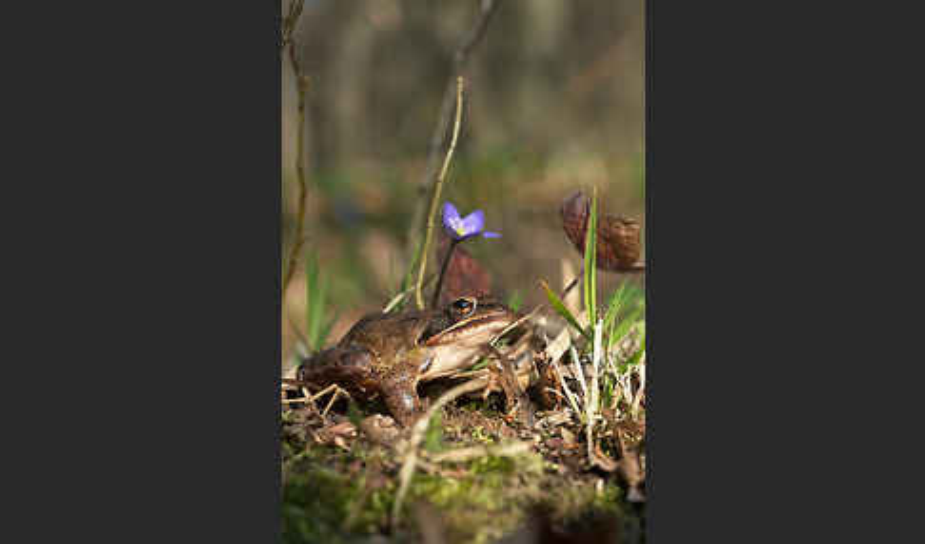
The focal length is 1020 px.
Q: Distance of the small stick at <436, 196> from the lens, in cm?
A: Maybe 33 centimetres.
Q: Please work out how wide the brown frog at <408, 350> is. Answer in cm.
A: Roughly 3 centimetres.
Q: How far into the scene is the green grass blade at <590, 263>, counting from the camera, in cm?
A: The camera is 32 centimetres from the green grass blade at <590, 263>.
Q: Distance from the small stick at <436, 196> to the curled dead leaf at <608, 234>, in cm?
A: About 6 centimetres, straight-line.
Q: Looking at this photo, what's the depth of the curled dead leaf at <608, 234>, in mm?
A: Roughly 327 millimetres from the viewpoint.
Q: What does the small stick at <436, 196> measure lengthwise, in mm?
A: It measures roughly 76 millimetres.
